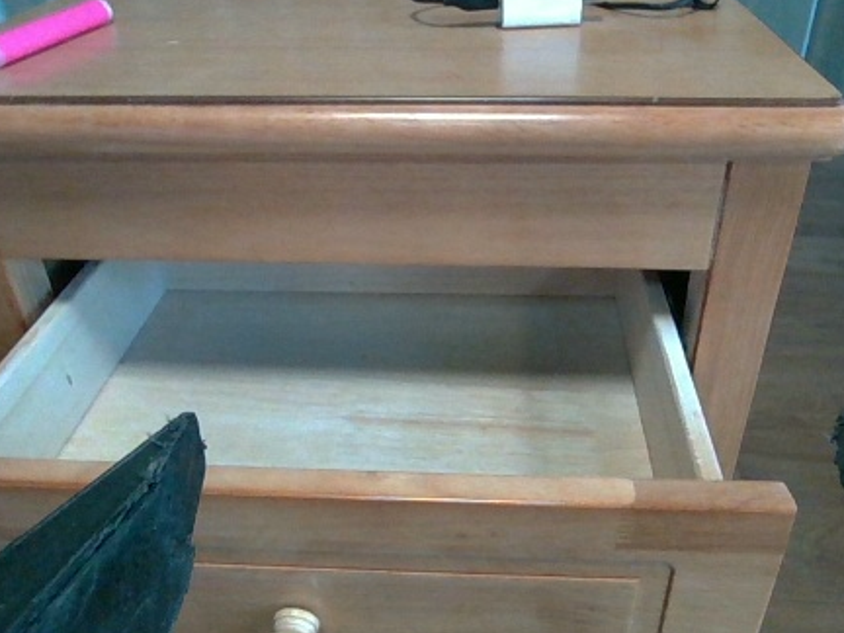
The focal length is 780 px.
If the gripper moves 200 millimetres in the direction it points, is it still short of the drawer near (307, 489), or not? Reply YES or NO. NO
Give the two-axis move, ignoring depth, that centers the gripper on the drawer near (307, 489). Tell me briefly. You'd go 58 millimetres to the left and 144 millimetres down.
